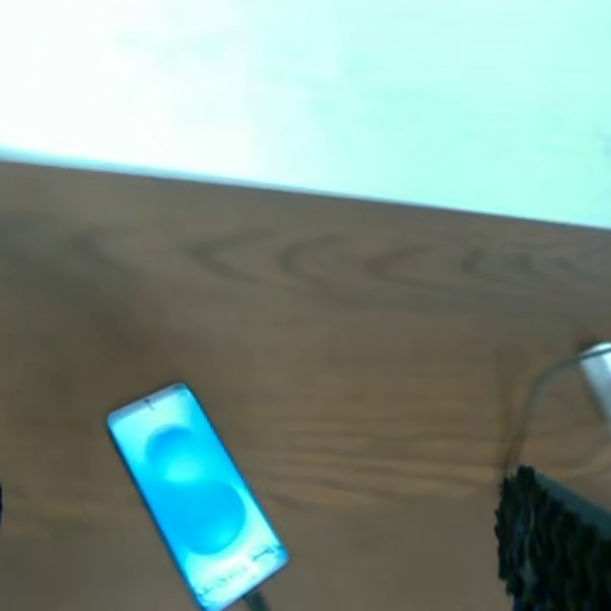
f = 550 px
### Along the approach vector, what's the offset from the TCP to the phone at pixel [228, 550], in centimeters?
20.6 centimeters

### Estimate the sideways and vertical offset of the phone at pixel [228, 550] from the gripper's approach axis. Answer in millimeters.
15 millimeters to the left, then 259 millimeters down

